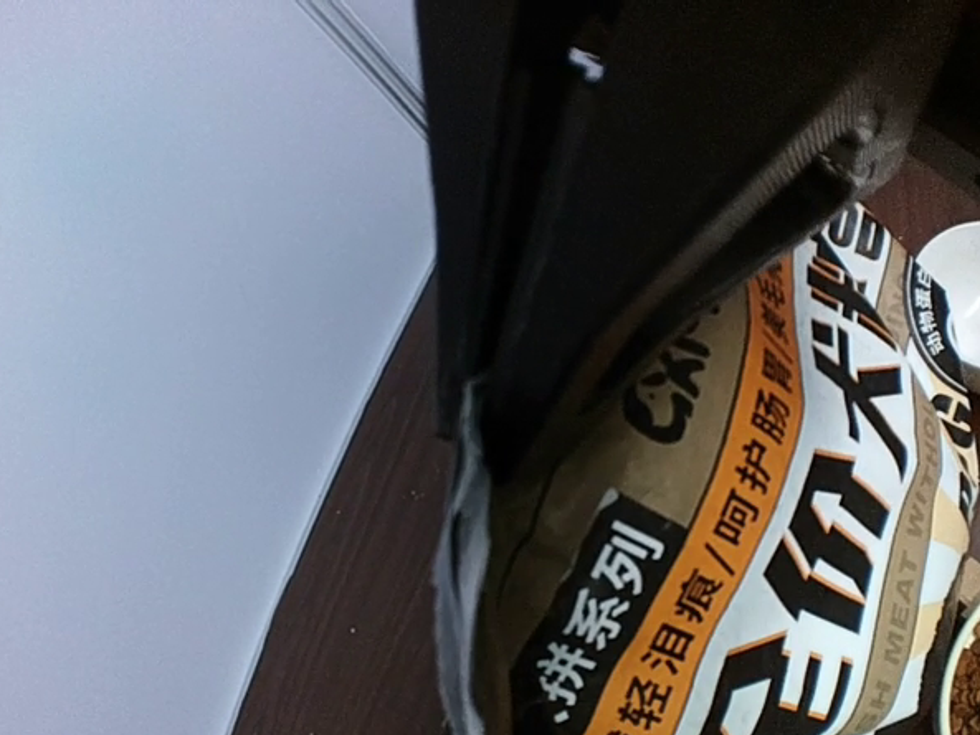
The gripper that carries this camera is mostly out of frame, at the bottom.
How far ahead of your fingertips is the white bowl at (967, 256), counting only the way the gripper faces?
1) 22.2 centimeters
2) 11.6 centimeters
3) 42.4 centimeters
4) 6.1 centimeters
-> 1
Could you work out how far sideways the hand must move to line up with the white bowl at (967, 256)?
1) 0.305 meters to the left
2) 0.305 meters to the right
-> 2
